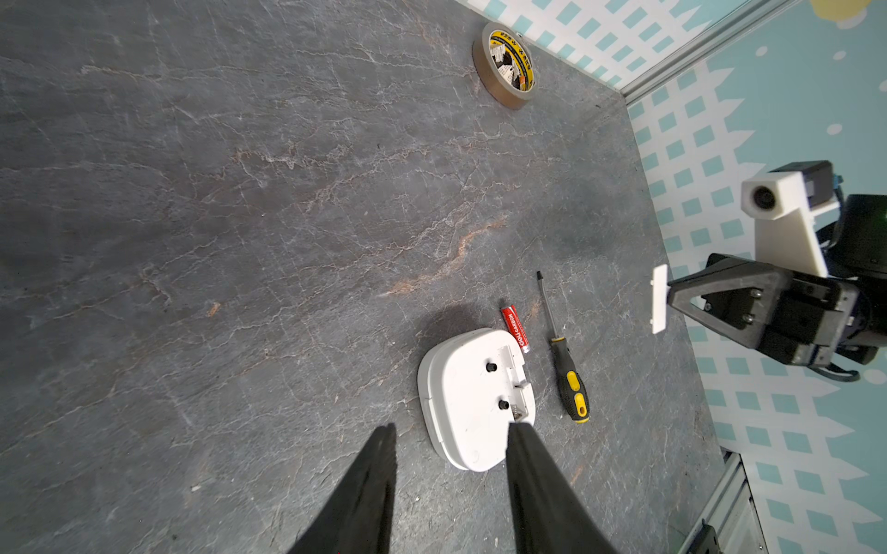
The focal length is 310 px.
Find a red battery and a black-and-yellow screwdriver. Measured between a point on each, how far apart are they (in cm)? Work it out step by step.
Red battery: at (513, 322), depth ≈ 31.3 cm
Black-and-yellow screwdriver: at (571, 385), depth ≈ 33.0 cm
Gap across the image ≈ 9.3 cm
Depth gap = 33.0 - 31.3 = 1.7 cm
Distance = sqrt(gap across the image^2 + depth gap^2) = sqrt(9.3^2 + 1.7^2) = 9.5 cm
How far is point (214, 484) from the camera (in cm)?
17.0
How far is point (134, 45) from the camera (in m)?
0.19
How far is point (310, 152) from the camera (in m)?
0.24
